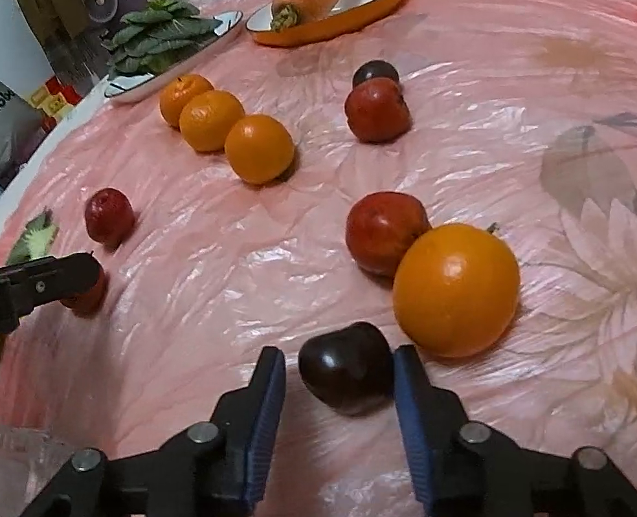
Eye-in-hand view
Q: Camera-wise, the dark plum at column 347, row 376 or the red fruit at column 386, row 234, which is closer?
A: the dark plum
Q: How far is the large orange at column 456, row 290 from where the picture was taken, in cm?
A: 10.4 centimetres
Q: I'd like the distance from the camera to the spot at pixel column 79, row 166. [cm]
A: 31.0 centimetres
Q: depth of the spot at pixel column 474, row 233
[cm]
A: 10.8 centimetres
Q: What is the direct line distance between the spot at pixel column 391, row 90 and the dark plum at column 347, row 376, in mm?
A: 144 millimetres
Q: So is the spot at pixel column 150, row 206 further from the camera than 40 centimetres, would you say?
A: no
